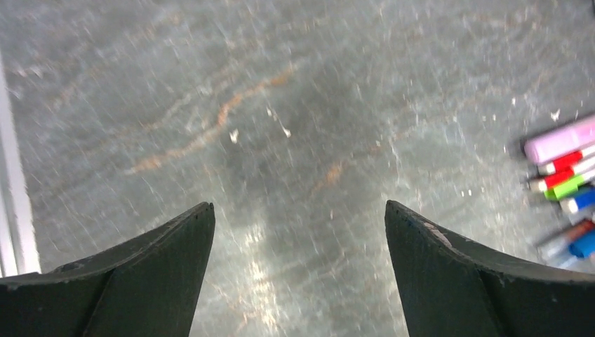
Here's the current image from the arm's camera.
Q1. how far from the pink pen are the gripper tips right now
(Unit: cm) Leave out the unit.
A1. 28.3

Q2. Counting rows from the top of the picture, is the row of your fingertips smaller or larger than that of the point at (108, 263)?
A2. smaller

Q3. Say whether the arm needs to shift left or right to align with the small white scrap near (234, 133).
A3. left

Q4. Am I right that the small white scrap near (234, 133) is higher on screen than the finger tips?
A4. yes

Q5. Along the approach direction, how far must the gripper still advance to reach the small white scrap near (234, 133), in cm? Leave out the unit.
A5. 11.8

